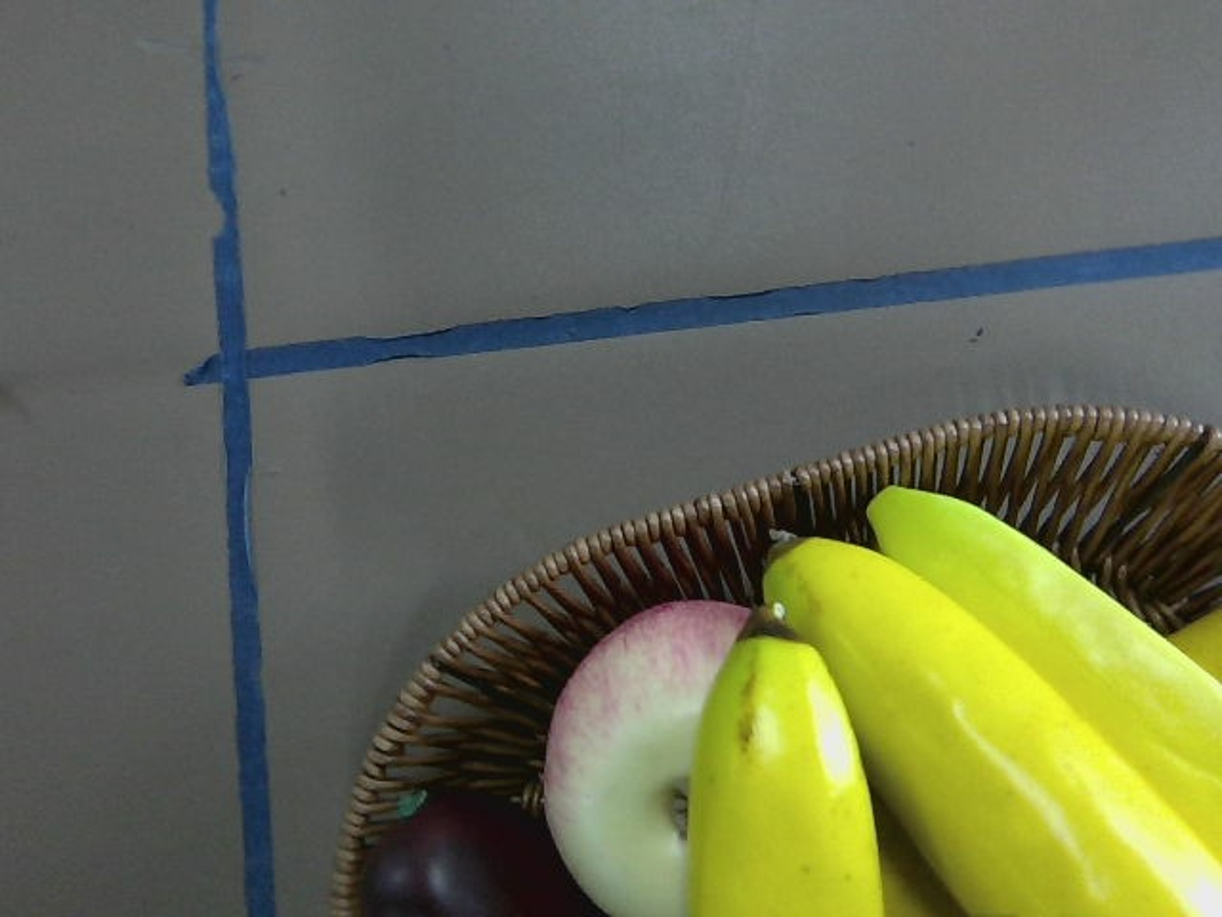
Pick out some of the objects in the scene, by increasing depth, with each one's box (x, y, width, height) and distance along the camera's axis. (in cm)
- yellow banana: [687, 609, 197, 308]; 16.1 cm
- yellow banana: [764, 539, 458, 378]; 16.4 cm
- yellow banana: [867, 487, 355, 371]; 17.7 cm
- red and white apple: [544, 600, 204, 317]; 20.1 cm
- dark purple eggplant: [361, 789, 240, 128]; 21.7 cm
- brown wicker basket: [332, 405, 890, 512]; 24.7 cm

